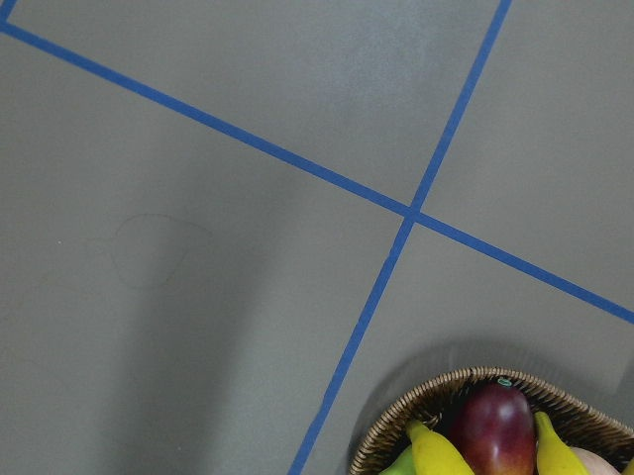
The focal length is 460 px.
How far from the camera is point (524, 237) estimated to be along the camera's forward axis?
16.49 inches

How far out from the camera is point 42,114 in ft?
1.297

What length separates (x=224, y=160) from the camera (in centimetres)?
40.4

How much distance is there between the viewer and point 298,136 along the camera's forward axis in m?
0.409

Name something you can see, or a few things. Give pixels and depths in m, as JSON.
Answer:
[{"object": "dark red fruit", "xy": [494, 425], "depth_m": 0.343}]

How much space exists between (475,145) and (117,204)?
1.064ft

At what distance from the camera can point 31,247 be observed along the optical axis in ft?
1.281

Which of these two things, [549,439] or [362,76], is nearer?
[549,439]

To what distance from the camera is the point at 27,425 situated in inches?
15.14

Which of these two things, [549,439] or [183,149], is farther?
[183,149]

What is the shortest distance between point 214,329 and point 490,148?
0.297m

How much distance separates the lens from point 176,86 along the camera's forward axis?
1.325 feet

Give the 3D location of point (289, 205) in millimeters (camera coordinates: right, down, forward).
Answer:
(-24, -27, 406)

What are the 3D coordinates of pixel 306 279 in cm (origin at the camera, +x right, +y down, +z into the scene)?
(-0.9, 3.9, 40.5)

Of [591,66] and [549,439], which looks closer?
[549,439]

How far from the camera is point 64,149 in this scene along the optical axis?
0.395 meters

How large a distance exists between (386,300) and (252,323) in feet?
0.397

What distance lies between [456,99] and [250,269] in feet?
0.799
